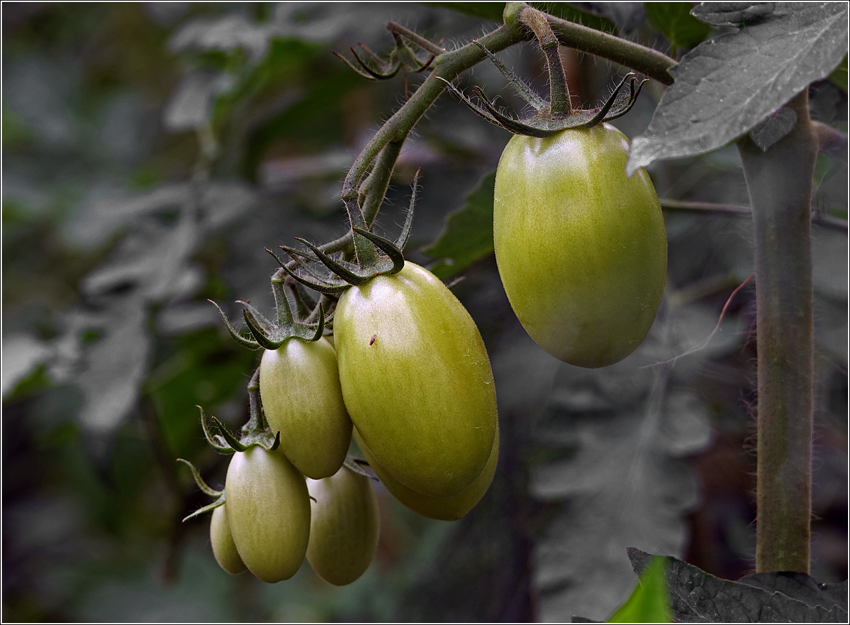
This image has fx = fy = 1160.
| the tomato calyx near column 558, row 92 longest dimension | 4.6 centimetres |
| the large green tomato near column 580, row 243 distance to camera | 26.1 centimetres |
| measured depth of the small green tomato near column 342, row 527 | 30.6 centimetres |
